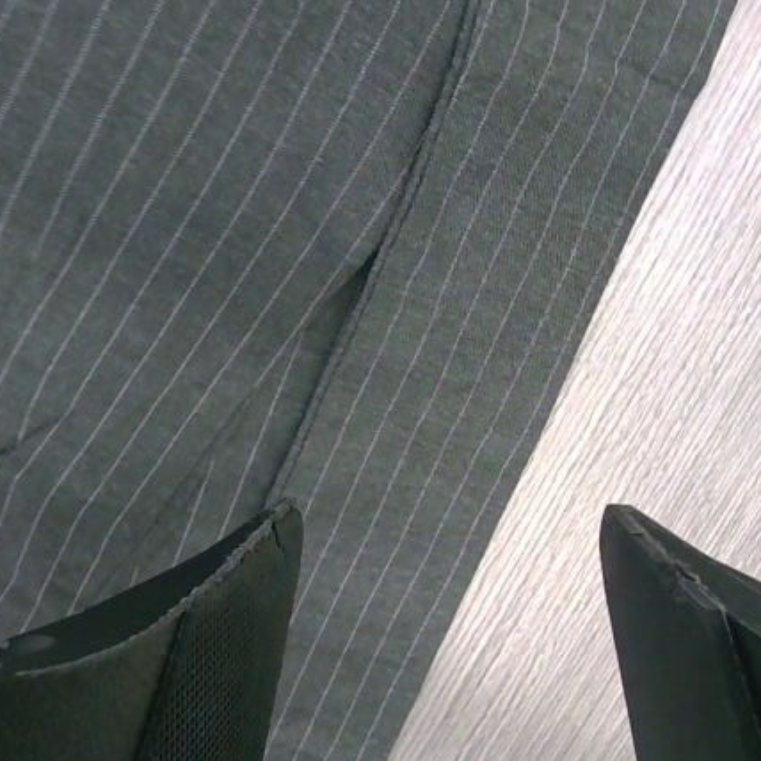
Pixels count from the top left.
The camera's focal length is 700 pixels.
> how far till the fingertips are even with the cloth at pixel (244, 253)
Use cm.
~10.1 cm
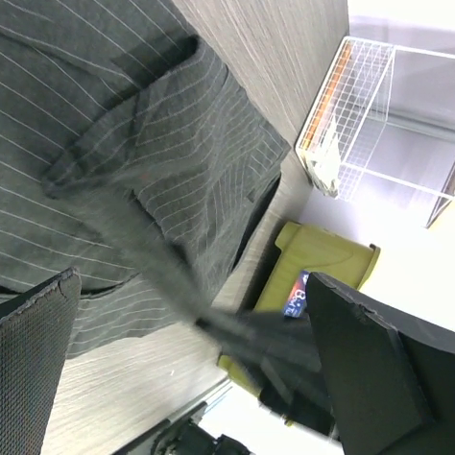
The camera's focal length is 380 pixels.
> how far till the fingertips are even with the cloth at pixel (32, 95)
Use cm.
~8.7 cm
